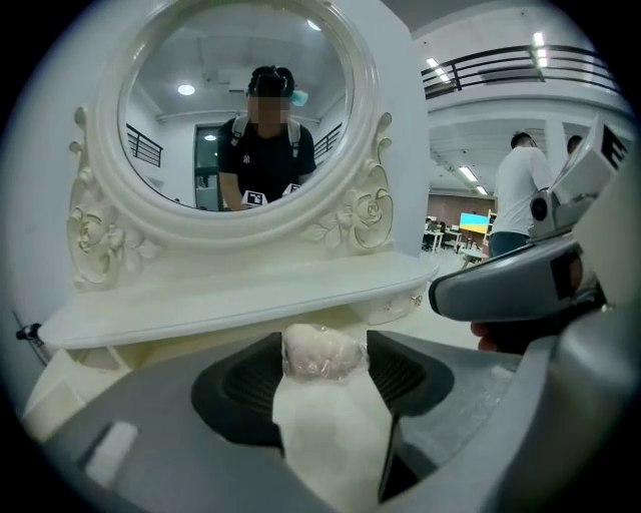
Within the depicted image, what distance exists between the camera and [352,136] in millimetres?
225

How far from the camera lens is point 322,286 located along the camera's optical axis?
0.20 m

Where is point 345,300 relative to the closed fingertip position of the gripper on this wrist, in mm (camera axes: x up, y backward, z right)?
(3, -66, 19)

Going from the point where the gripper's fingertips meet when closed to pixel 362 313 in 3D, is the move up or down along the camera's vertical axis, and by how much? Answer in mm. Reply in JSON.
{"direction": "down", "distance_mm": 46}

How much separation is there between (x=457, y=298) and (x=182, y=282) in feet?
1.03

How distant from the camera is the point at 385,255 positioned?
1.102 feet

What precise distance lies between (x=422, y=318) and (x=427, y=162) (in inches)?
21.53

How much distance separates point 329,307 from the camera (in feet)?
0.56

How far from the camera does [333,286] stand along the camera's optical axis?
0.20 m

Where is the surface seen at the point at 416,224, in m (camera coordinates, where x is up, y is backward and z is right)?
(0.122, -0.500, 0.346)

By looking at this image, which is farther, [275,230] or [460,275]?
[275,230]

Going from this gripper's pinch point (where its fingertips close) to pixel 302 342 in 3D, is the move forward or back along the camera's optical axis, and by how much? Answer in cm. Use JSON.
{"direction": "back", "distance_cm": 2.4}

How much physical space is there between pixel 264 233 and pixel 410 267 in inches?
10.51

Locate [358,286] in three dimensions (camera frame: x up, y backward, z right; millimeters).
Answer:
(-38, -197, 48)

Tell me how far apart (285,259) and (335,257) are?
0.10 metres

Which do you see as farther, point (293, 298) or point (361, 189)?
point (361, 189)

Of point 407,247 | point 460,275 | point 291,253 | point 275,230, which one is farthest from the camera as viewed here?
point 407,247

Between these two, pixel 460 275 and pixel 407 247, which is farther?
pixel 407 247

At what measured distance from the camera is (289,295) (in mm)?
173

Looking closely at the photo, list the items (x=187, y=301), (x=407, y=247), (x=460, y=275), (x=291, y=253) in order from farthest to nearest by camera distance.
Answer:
(x=407, y=247) → (x=291, y=253) → (x=187, y=301) → (x=460, y=275)

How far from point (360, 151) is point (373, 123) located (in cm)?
7.7

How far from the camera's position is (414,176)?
0.42m

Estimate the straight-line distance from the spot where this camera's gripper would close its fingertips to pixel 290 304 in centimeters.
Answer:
6.2

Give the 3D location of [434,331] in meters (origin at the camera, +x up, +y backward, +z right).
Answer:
(-0.131, -0.218, 0.199)

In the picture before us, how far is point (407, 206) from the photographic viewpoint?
445 mm

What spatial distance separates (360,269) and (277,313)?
0.526 ft

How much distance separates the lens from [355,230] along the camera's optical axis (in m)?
0.29
